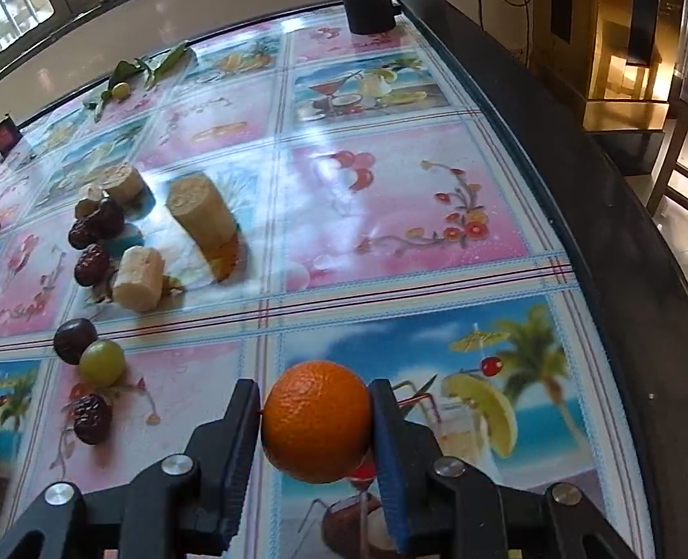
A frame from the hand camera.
- what's the real distance pixel [159, 241] to pixel [89, 296]
[A] 0.06 metres
[B] 0.20 metres
[C] 0.11 metres
- [A]
- Is pixel [159, 241] further away from the camera than pixel [203, 193]?
[A] No
[B] Yes
- [B]
- Which object, pixel [172, 368] or pixel [205, 109], has more distance to the camera?
[A] pixel [205, 109]
[B] pixel [172, 368]
- [A]
